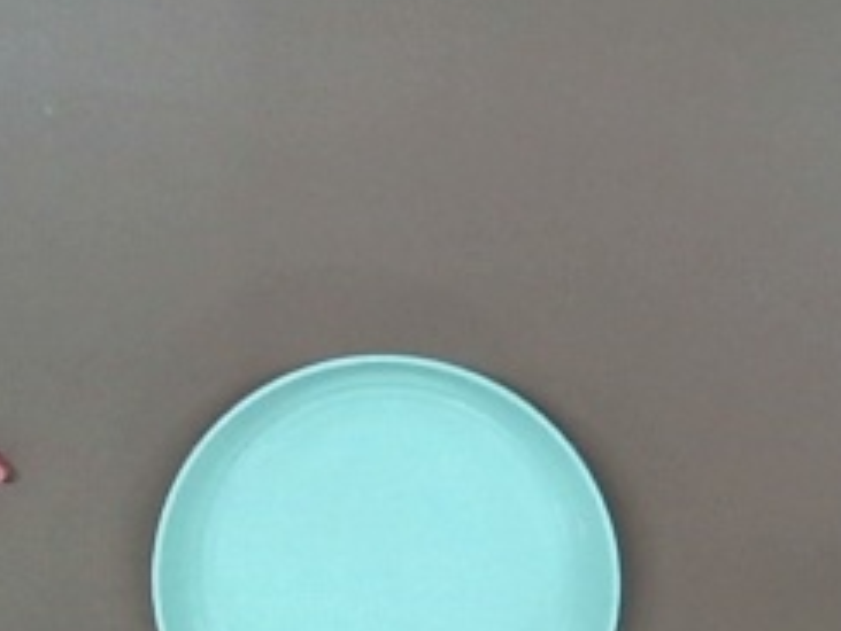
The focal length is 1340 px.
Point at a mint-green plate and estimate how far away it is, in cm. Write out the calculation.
Position in the image: (391, 577)
Opposite edges: (156, 581), (618, 581)
Size in pixels = 618 - 156 = 462 px
Physical size ≈ 19.7 cm
Distance = focal length · physical size / size in pixels = 1340 · 19.7 / 462 = 57.1 cm
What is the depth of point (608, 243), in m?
0.569
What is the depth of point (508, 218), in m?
0.568
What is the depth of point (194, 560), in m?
0.575
